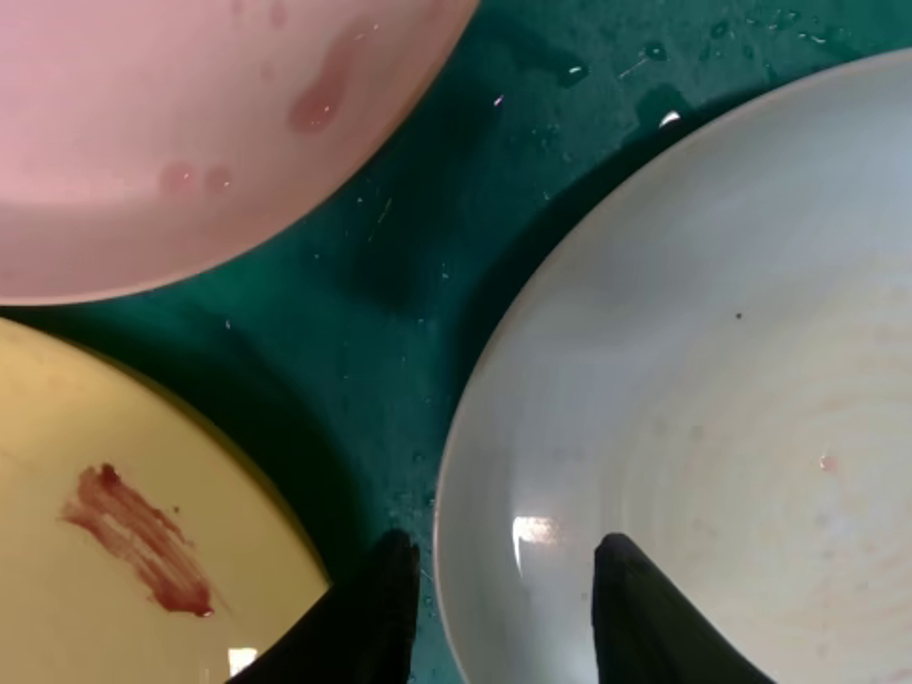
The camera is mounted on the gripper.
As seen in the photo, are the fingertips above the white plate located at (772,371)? no
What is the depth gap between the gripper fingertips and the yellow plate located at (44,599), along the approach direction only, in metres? about 0.029 metres
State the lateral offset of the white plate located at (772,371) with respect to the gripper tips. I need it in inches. right by 2.2 inches
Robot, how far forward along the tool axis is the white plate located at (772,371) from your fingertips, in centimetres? about 4.2 centimetres
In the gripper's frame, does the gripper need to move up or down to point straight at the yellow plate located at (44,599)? down
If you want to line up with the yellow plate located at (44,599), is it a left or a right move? left
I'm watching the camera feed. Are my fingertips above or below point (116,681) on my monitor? above
